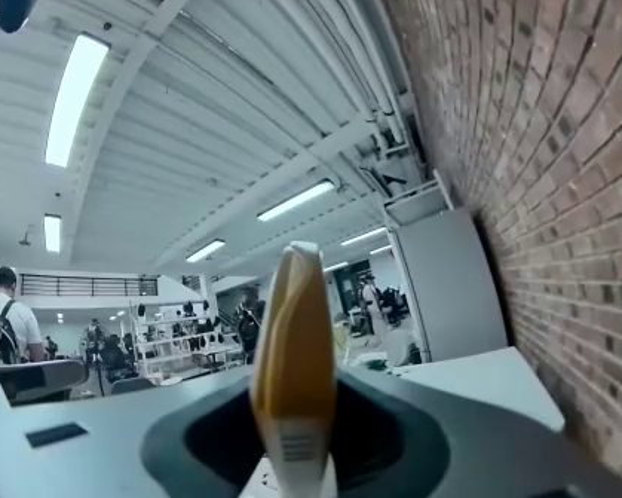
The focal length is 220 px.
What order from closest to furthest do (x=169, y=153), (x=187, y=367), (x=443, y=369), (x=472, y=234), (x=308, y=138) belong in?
(x=443, y=369) < (x=472, y=234) < (x=169, y=153) < (x=308, y=138) < (x=187, y=367)

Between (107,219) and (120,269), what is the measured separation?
191.3cm

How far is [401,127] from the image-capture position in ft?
6.21

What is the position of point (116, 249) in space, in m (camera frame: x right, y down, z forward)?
(-3.853, -0.011, 3.593)

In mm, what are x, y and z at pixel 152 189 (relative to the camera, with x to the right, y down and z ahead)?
(-2025, -769, 2452)

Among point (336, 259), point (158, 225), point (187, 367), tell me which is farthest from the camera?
point (336, 259)

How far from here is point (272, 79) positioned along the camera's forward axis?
1.60 metres

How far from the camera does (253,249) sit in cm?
521.5

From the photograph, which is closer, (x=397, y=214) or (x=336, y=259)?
(x=397, y=214)

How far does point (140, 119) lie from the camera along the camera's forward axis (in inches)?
59.71

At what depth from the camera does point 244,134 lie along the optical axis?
6.938 ft

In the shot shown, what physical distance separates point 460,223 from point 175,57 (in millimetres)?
2247

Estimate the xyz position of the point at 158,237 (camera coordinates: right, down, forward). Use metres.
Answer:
(-2.845, -0.229, 3.679)

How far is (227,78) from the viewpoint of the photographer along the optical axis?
1475 mm

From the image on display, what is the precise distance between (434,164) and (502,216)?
1.61 meters

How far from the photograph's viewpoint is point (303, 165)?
258.6 cm

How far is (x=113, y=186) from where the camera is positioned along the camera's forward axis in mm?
2127

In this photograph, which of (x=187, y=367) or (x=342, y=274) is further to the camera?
(x=342, y=274)

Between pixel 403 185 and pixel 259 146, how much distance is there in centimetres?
182.9

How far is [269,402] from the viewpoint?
6.2cm

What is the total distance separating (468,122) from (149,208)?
3.64 metres

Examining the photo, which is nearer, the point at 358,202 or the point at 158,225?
the point at 158,225

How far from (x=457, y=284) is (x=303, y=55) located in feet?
6.54
